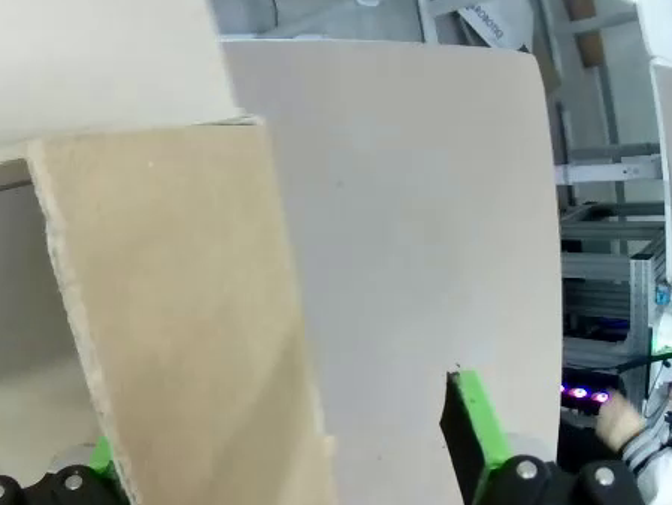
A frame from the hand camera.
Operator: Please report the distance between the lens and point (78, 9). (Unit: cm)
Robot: Somewhere near 15.4 cm.
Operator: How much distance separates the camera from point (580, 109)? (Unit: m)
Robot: 2.269 m from the camera.
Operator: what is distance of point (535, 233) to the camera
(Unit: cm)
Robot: Around 52.0 cm.
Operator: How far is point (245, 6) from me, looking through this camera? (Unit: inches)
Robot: Somewhere near 45.5 in.
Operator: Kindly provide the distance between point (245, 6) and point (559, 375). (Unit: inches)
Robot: About 40.5 in.
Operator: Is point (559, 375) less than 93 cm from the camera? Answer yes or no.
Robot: yes
